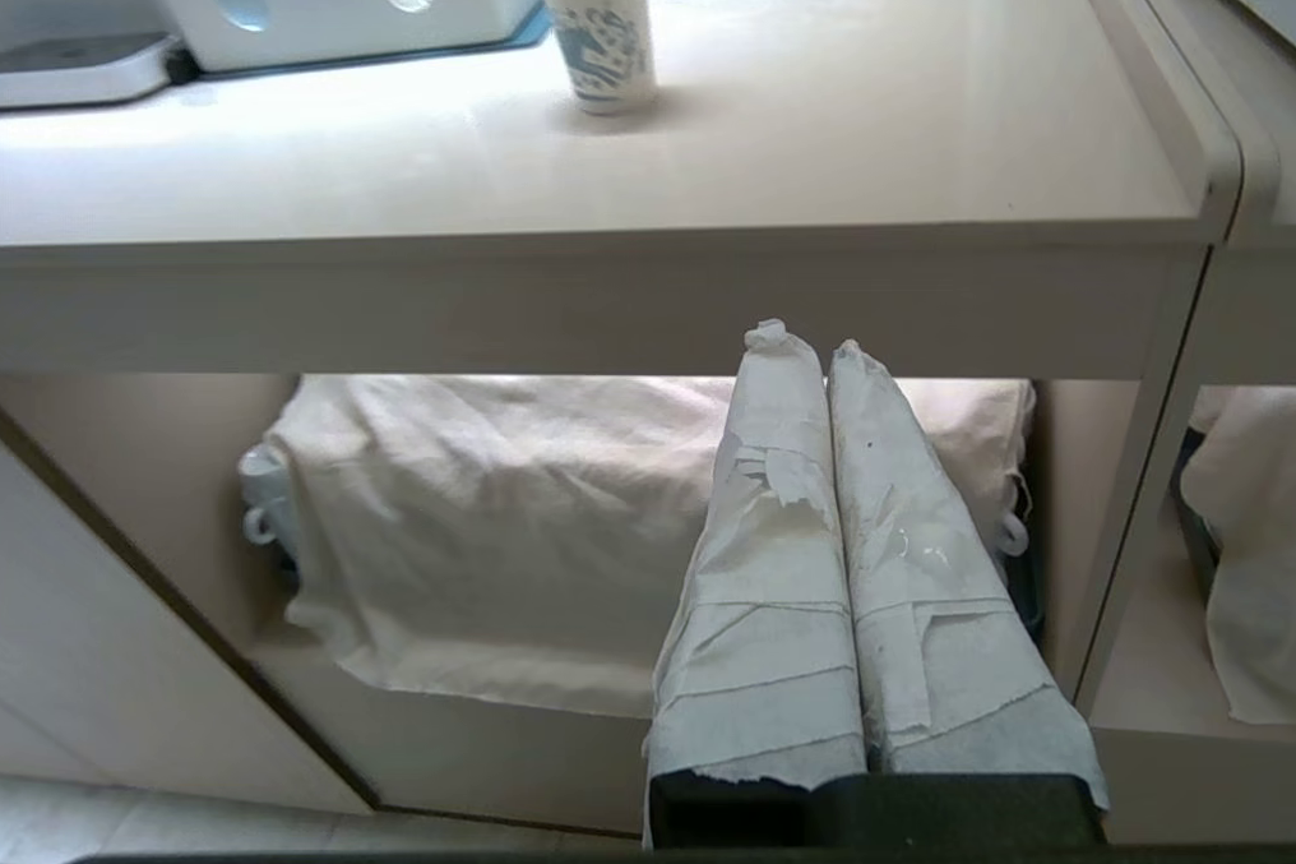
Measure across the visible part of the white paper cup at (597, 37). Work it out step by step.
Real size ≈ 5.7 cm
Opposite edges: (558, 42), (650, 31)
Size in the image = √((650 - 558)² + (42 - 31)²) = 93 px
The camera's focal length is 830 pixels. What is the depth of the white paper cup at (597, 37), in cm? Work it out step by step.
Distance from the camera = focal length · real size / size in the image = 830 · 5.7 / 93 = 50.9 cm
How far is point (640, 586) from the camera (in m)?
0.78
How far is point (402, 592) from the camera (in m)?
0.84
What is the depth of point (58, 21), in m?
0.73
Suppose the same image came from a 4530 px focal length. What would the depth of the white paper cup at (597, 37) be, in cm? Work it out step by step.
Distance from the camera = focal length · real size / size in the image = 4530 · 5.7 / 93 = 277.6 cm
